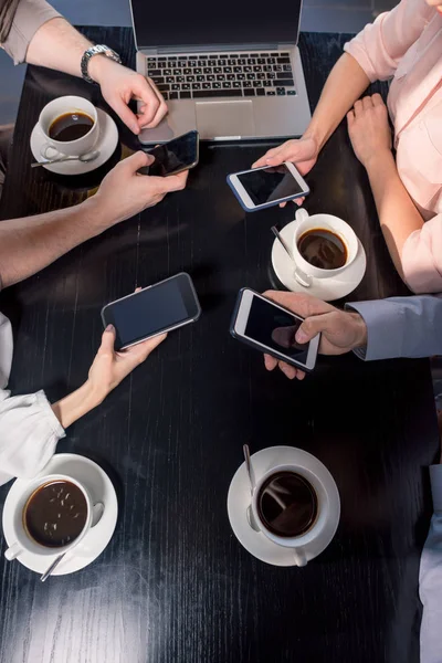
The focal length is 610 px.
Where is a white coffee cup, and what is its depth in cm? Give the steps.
Position in the image: (316, 526)
Edges: (287, 465), (306, 562)
Size in pixels = sqrt((306 - 287)^2 + (562 - 465)^2) = 99 px
Physical size: about 12.5 cm
Distance from the camera = focal length * physical size / size in pixels = 610 * 12.5 / 99 = 77.0 cm
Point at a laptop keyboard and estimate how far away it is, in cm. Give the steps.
Position in the image: (222, 75)
Edges: (147, 75), (292, 74)
Size in pixels = sqrt((292 - 147)^2 + (75 - 74)^2) = 145 px
Physical size: about 25.2 cm
Distance from the camera = focal length * physical size / size in pixels = 610 * 25.2 / 145 = 106.0 cm
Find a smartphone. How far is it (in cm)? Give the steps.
Position in the image: (153, 311)
Edges: (105, 326), (196, 293)
Size in pixels = sqrt((196 - 105)^2 + (326 - 293)^2) = 97 px
Physical size: about 14.1 cm
Distance from the camera = focal length * physical size / size in pixels = 610 * 14.1 / 97 = 88.7 cm
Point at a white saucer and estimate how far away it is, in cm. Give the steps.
Position in the image: (243, 502)
Edges: (263, 560), (292, 446)
Size in pixels = sqrt((292 - 263)^2 + (560 - 446)^2) = 118 px
Physical size: about 16.1 cm
Distance from the camera = focal length * physical size / size in pixels = 610 * 16.1 / 118 = 83.2 cm
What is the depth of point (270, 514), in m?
0.799
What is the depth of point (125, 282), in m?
0.959
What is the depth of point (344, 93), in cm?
104.4
